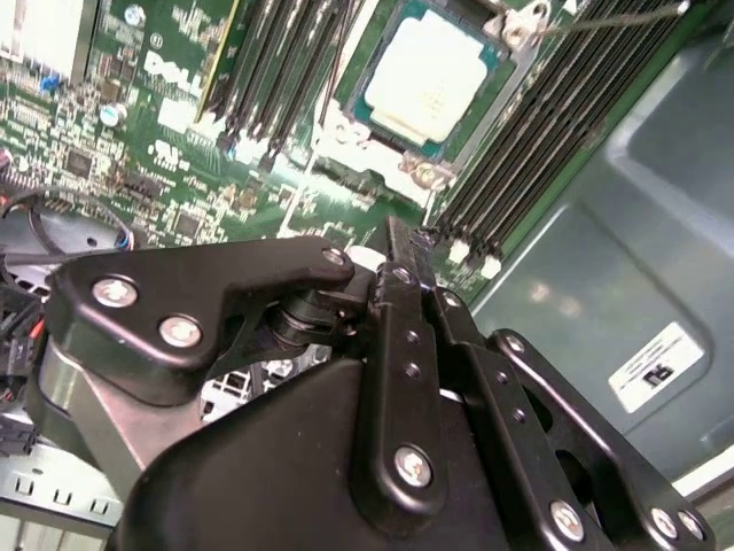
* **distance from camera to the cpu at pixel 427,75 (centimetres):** 19
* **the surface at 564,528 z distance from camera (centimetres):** 6
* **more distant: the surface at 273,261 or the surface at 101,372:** surface at 273,261
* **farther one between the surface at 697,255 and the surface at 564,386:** surface at 697,255
